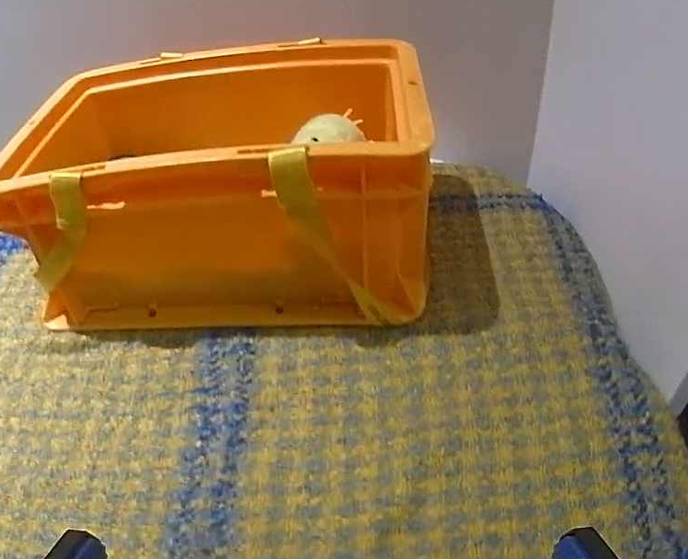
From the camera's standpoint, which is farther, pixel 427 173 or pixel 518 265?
pixel 518 265

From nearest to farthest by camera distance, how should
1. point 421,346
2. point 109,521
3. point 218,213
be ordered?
1. point 109,521
2. point 218,213
3. point 421,346

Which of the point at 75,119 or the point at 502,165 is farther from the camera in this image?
the point at 502,165

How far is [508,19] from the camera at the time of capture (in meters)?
0.481

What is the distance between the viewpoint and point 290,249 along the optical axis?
0.356m

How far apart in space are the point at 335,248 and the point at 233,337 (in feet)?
0.331

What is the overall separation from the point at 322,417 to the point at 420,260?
0.421ft

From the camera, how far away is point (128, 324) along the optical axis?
0.390 meters

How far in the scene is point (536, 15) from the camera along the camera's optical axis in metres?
0.476

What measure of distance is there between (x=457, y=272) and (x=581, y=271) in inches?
4.09

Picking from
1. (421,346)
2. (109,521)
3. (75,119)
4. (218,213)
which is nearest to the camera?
(109,521)

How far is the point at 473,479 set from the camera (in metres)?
0.300

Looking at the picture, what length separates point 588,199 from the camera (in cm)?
45.1

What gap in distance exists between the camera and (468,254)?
0.442 meters

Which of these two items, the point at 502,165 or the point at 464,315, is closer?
the point at 464,315

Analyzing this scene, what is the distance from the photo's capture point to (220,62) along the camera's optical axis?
434 millimetres

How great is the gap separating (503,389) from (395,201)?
135mm

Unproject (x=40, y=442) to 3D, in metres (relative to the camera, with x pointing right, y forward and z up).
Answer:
(-0.202, 0.325, -0.102)

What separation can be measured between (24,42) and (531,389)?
0.554 meters

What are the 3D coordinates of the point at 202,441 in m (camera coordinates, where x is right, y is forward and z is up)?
(-0.086, 0.327, -0.097)

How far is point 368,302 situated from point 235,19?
30.7 centimetres

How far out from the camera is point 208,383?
359 millimetres

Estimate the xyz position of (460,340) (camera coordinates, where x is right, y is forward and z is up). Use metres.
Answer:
(0.078, 0.371, -0.040)
